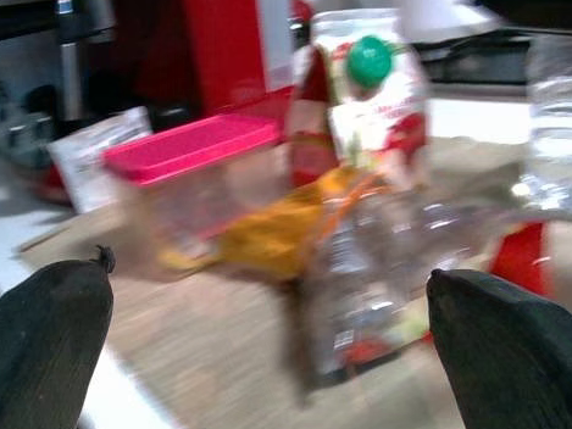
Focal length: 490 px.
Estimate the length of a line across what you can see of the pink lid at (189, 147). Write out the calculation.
Real span: about 9.2 cm
Endpoints: (111, 171), (274, 121)
Span in the image = sqrt((274 - 111)^2 + (171 - 121)^2) = 170 px
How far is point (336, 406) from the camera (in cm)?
16.7
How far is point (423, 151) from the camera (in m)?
0.30
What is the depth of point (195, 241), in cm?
26.0
